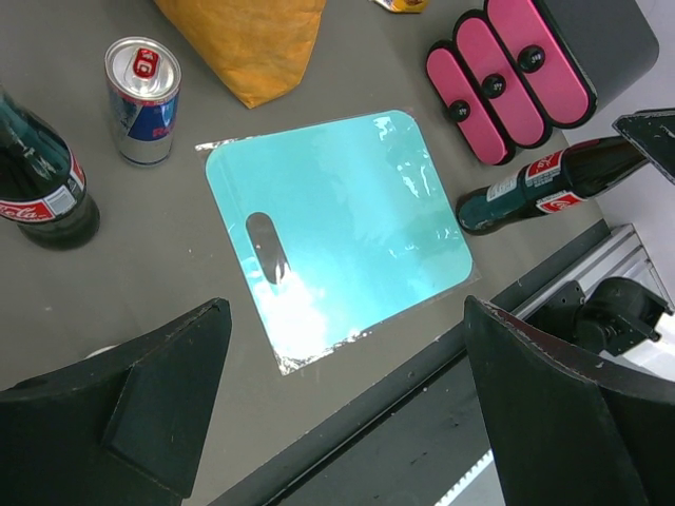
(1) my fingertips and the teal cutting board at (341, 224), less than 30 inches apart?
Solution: yep
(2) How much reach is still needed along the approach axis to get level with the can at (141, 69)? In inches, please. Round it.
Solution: about 9 inches
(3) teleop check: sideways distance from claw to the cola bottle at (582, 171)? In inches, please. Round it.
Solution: right by 10 inches
